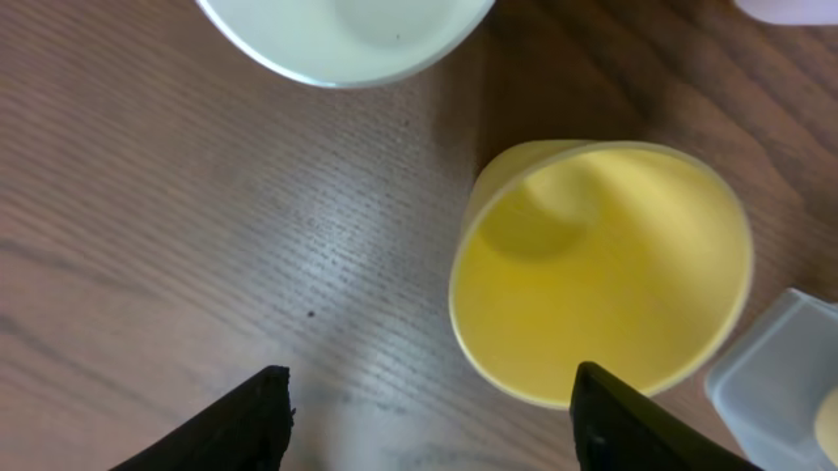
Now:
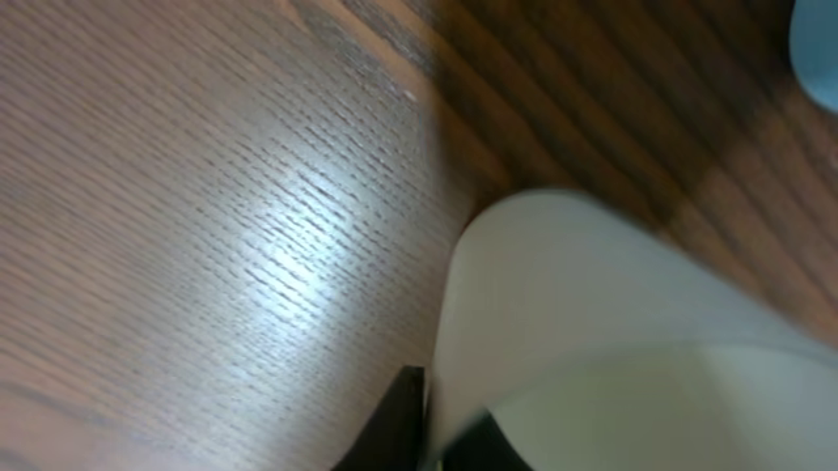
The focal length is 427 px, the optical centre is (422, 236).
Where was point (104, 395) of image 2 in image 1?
[63, 235]
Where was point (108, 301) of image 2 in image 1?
[48, 131]
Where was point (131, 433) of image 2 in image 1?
[93, 275]
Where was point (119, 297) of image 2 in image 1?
[57, 124]
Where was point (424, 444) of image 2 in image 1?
on the gripper
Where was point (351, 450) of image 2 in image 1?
on the gripper
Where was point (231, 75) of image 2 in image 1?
out of view
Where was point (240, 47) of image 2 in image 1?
out of view
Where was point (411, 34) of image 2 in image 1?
out of view
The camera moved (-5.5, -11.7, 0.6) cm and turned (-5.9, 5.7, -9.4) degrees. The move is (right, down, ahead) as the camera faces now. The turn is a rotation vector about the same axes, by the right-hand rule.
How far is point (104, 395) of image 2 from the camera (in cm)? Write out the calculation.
In image 1: (63, 235)
Lens distortion: small
With the camera's turn undone = (63, 235) rotated by (5.9, -5.7, 9.4) degrees = (-12, 120)
Disparity in y = 120 - 395 = -275 px
Pixels from centre = 120 - 236 = -116 px
Depth = (focal length * move down - pixels from centre * move ahead) / disparity = (427 * (-11.7) - (-116) * 0.6) / (-275) = (-4995.9 - (-69.6)) / (-275) = -4926.3 / (-275) = 17.9 cm
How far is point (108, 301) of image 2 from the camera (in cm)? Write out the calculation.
In image 1: (48, 131)
Lens distortion: small
With the camera's turn undone = (48, 131) rotated by (5.9, -5.7, 9.4) degrees = (-23, -4)
Disparity in y = -4 - 301 = -305 px
Pixels from centre = -4 - 236 = -240 px
Depth = (focal length * move down - pixels from centre * move ahead) / disparity = (427 * (-11.7) - (-240) * 0.6) / (-305) = (-4995.9 - (-144)) / (-305) = -4851.9 / (-305) = 15.9 cm
